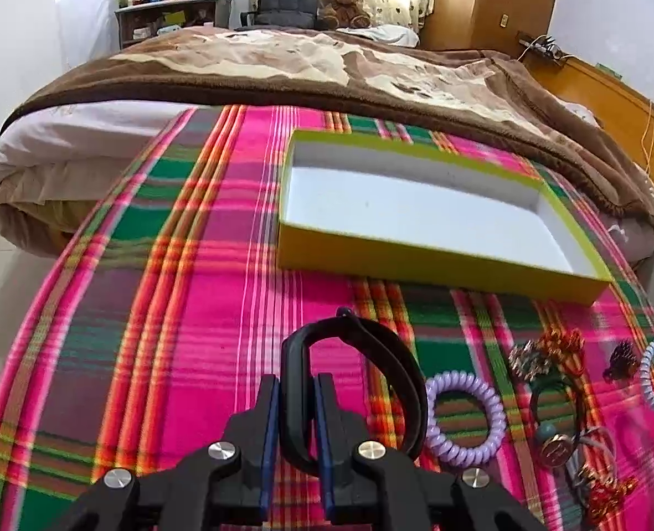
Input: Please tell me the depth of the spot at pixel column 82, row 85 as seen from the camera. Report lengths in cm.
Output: 46.3 centimetres
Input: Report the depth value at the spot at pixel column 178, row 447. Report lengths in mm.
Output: 122 millimetres
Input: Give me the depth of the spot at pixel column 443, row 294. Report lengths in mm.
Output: 215 millimetres
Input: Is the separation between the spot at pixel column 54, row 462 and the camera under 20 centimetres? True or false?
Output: true
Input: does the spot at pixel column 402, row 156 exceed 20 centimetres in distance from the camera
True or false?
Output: true
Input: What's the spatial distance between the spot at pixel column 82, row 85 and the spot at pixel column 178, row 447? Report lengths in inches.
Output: 26.8 inches
